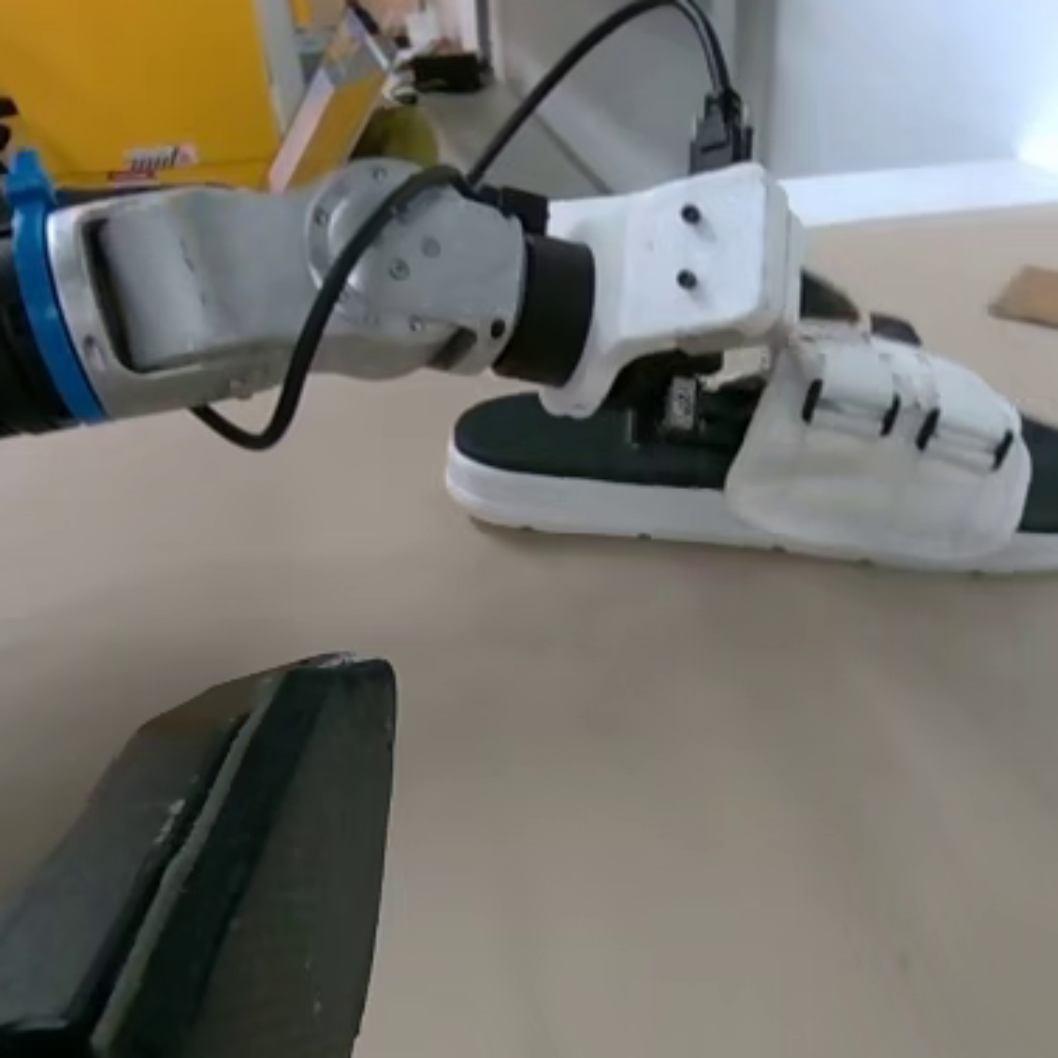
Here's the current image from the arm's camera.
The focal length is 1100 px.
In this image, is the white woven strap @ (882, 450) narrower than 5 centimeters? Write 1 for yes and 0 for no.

0

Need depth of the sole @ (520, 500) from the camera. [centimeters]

roughly 39.7 centimeters

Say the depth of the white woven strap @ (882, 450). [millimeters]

roughly 367 millimeters

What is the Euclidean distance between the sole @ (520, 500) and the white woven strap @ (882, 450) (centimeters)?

roughly 13.0 centimeters

